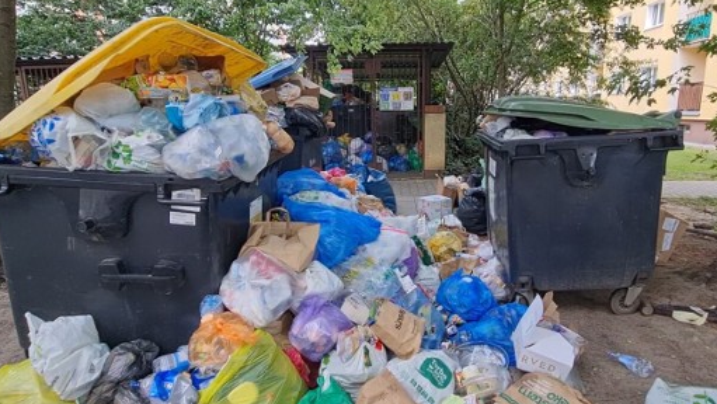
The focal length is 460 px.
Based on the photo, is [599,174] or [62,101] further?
[599,174]

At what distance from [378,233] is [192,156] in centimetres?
120

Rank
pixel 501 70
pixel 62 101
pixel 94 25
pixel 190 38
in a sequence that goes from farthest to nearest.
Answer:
pixel 94 25, pixel 501 70, pixel 190 38, pixel 62 101

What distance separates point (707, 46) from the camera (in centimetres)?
321

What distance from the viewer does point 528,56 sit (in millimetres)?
8415

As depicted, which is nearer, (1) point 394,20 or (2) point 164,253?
(2) point 164,253

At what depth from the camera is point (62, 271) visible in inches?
84.0

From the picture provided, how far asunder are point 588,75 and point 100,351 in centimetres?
980

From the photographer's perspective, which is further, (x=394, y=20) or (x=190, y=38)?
(x=394, y=20)

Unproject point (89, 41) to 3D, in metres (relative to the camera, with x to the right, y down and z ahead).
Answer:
(-6.23, -3.74, 11.02)

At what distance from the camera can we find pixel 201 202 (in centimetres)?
195

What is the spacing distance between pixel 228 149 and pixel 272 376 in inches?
37.2

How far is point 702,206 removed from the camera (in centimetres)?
561

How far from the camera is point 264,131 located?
2311mm

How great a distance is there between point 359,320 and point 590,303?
1.76m

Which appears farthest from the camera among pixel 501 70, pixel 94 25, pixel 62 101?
pixel 94 25

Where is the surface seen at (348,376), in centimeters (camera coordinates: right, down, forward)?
(-4, 75, 198)

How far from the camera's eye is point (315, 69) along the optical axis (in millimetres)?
8257

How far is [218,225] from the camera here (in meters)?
2.03

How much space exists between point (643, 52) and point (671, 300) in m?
17.6

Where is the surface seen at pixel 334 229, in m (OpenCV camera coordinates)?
(-0.12, 0.15, 2.49)

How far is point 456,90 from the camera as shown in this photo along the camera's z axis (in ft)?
30.6

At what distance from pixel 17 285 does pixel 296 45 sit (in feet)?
20.1
